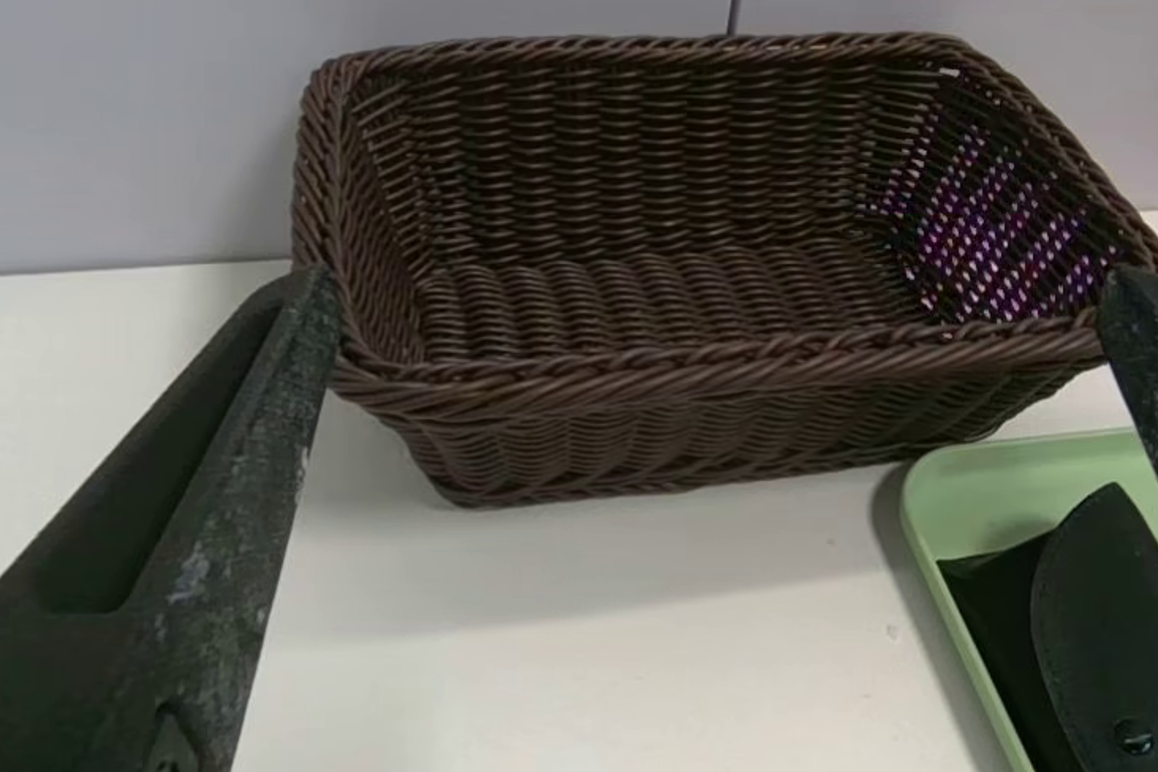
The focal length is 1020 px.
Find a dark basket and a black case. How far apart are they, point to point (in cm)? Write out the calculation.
Dark basket: pixel (700, 389), depth: about 29.8 cm
Black case: pixel (1141, 692), depth: about 30.1 cm
Offset across the image: about 16.0 cm
Depth offset = 30.1 - 29.8 = 0.3 cm
Straight-line distance = sqrt(offset across the image^2 + depth offset^2) = sqrt(16.0^2 + 0.3^2) = 16.0 cm
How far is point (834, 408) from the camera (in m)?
0.354
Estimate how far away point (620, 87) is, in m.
0.437
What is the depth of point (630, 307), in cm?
45.5
